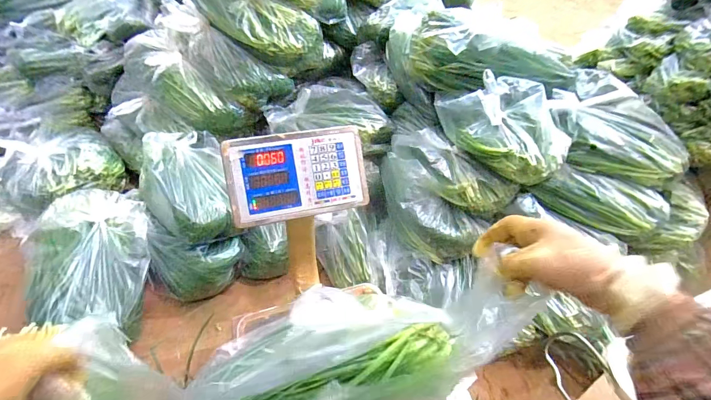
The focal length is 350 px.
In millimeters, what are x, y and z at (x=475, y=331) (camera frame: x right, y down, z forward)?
(269, 295, 795)

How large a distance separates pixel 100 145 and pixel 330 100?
2.487 ft

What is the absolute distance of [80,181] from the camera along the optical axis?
1.060 meters

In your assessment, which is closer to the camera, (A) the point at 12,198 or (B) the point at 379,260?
(B) the point at 379,260

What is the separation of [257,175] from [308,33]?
2.574 feet

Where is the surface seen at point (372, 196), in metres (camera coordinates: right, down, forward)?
(0.049, -0.011, 1.032)

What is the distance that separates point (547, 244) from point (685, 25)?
111.5 centimetres

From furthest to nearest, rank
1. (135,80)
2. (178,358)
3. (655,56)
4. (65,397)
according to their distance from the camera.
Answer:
(135,80) > (655,56) > (178,358) > (65,397)

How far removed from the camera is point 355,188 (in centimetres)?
64.6

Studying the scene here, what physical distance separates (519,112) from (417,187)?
30.7 centimetres

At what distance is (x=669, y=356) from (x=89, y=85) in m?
1.780

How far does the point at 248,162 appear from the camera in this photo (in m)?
0.595

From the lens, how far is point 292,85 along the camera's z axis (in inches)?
49.50

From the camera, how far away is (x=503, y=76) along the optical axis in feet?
2.901

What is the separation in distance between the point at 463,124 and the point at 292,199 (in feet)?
1.552

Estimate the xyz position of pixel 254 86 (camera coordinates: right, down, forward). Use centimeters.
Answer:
(-33.4, -37.7, 117.9)

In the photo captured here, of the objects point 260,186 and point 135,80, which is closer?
point 260,186

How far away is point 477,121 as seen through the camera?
2.796ft

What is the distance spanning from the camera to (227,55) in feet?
3.786

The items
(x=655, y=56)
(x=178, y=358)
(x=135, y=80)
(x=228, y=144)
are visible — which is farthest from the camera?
(x=135, y=80)

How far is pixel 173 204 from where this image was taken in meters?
0.869

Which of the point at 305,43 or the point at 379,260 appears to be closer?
the point at 379,260

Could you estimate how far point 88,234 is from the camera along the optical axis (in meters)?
0.897
